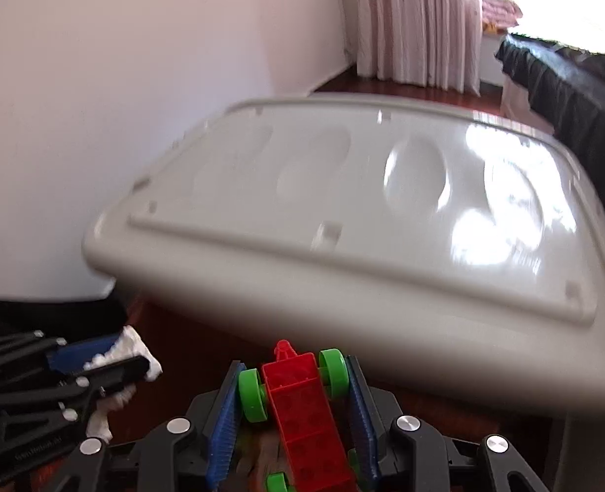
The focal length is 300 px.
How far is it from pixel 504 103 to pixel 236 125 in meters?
1.311

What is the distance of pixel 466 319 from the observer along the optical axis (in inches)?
7.28

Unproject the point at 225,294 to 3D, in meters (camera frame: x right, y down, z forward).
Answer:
(-0.059, 0.036, 0.224)

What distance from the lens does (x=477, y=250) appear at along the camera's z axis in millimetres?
228

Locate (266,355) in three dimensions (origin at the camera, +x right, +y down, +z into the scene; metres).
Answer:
(-0.032, 0.097, 0.257)

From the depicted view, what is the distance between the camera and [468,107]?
1.409m

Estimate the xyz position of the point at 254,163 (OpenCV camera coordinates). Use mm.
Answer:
(-60, -106, 375)

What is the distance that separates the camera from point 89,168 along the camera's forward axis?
0.533 m

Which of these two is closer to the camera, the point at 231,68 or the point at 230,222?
the point at 230,222

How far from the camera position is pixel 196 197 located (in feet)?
1.109

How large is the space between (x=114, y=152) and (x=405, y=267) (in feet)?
2.200

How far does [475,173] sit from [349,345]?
262 millimetres

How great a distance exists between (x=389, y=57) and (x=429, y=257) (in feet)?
6.385

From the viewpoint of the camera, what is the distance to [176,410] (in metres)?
0.337

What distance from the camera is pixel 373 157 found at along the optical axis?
0.351m

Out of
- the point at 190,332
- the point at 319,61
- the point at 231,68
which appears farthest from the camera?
the point at 319,61

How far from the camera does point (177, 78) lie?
69.2 cm

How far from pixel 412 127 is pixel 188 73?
649mm

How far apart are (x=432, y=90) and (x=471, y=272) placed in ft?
6.112

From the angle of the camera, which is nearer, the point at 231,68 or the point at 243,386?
the point at 243,386

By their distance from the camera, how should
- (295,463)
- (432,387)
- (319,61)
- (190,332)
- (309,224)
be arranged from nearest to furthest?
(295,463)
(432,387)
(309,224)
(190,332)
(319,61)

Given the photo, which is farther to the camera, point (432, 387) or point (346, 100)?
point (346, 100)

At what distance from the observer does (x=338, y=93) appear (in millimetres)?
1647
